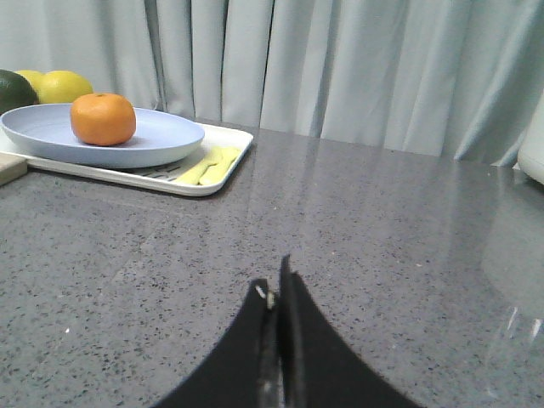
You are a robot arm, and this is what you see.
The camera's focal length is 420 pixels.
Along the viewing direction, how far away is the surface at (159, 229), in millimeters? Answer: 352 millimeters
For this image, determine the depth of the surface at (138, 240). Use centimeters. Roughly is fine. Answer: 33 centimeters
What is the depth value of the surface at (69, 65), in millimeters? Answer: 759 millimeters
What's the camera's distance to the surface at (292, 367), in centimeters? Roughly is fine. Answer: 7 centimeters
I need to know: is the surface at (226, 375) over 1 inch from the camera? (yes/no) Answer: yes
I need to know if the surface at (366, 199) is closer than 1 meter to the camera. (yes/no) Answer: yes
